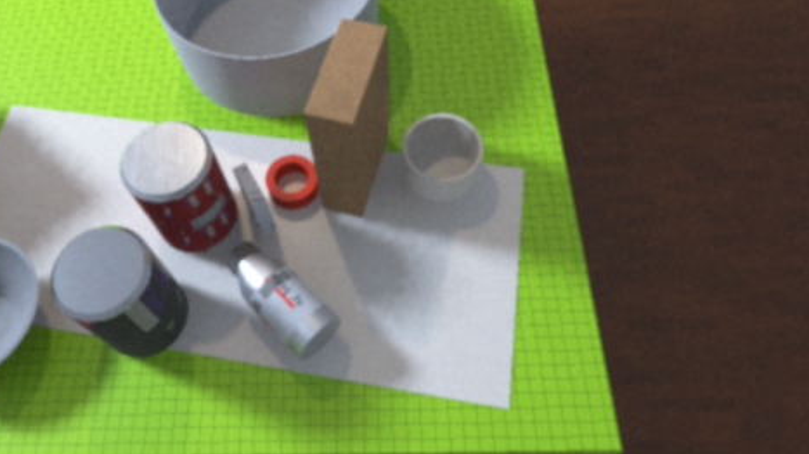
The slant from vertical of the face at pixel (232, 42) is 90 degrees.
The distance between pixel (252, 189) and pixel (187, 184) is 2.5 inches.
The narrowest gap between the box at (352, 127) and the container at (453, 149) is 0.8 inches.
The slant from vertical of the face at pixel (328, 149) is 0 degrees.
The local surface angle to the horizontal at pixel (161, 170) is 0 degrees.
